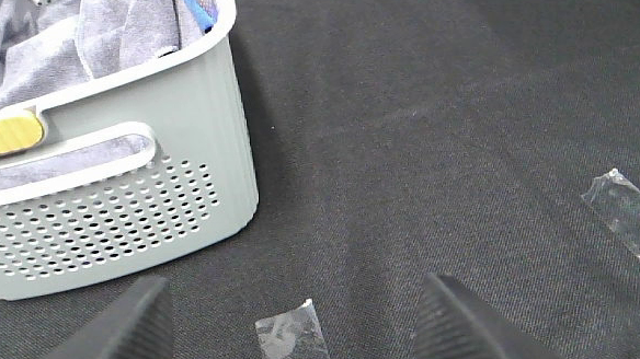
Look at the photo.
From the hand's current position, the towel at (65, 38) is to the left.
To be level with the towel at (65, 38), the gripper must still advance 39.2 cm.
